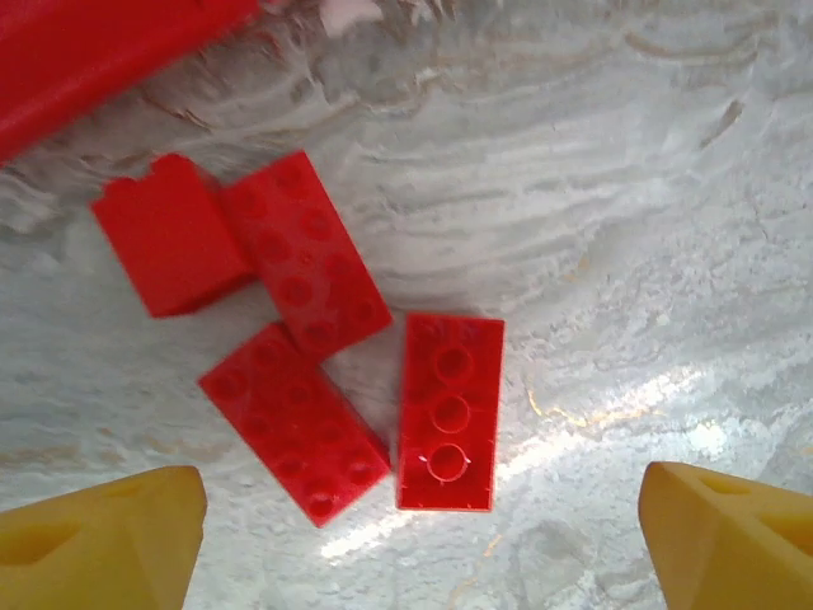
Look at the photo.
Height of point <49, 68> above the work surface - 4 cm.
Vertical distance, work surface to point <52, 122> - 3 cm.
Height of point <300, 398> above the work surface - 2 cm.
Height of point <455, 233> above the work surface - 0 cm.
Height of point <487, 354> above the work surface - 2 cm.
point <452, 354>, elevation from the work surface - 2 cm.
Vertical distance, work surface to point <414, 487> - 2 cm.
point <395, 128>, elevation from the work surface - 0 cm.
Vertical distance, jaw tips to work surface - 9 cm.
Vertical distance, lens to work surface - 18 cm.
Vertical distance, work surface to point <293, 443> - 2 cm.
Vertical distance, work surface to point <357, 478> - 2 cm.
